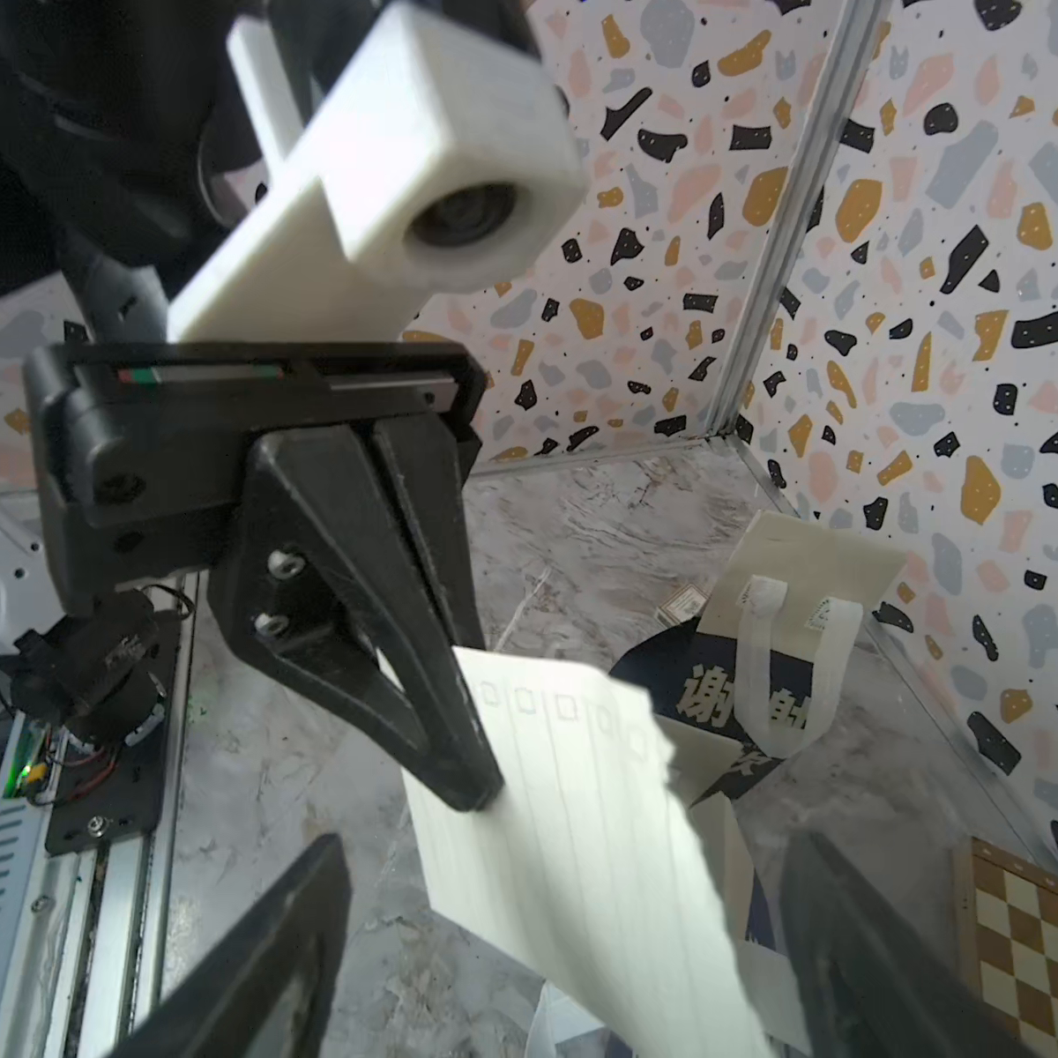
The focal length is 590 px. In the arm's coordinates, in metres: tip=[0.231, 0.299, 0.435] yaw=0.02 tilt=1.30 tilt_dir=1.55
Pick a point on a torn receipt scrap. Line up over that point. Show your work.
Torn receipt scrap: pixel (574, 875)
Spot straight below the gripper: (549, 933)
Gap right in the image ≈ 0.003 m
Gap up in the image ≈ 0.006 m
Image right, in the arm's axes = (cos(yaw), sin(yaw)) = (cos(0.02), sin(0.02)) = (1.000, 0.020)
Image up, in the arm's axes = (-sin(yaw), cos(yaw)) = (-0.020, 1.000)
Move = gap right · image right + gap up · image up = 0.003 · (1.000, 0.020) + 0.006 · (-0.020, 1.000) = (0.003, 0.006) m
New position = tip + move = (0.231, 0.299) + (0.003, 0.006) = (0.234, 0.305) m
Distance to move = √(0.003² + 0.006²) = 0.007 m
Lined up before the move (within 0.02 m)? 0.007 < 0.02, so yes
